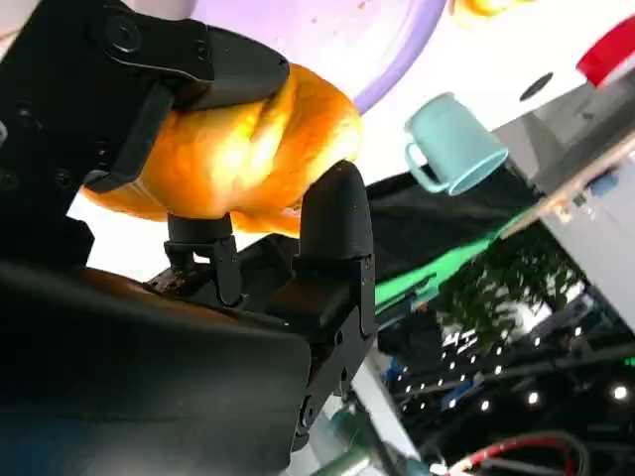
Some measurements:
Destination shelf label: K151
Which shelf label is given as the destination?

The destination shelf label is K151.

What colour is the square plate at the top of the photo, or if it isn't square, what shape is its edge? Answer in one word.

Round

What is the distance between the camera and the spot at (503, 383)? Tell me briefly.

Estimated at 5.07m.

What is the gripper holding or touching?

The gripper is holding a shiny orange and yellow object between its black fingers.

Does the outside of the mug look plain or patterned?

The outside of the mug looks plain, with no visible pattern.

